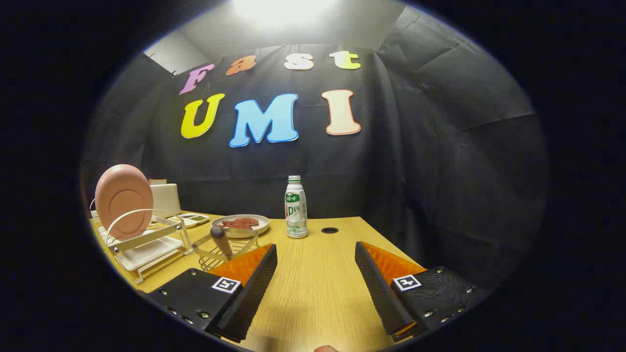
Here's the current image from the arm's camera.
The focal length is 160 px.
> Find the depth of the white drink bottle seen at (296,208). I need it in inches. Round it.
Around 16 in.
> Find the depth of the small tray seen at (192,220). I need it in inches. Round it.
Around 18 in.
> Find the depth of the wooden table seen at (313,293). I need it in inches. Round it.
Around 6 in.
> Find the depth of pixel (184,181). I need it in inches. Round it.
Around 25 in.
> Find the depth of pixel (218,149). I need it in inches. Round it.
Around 26 in.
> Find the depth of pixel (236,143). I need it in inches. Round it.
Around 26 in.
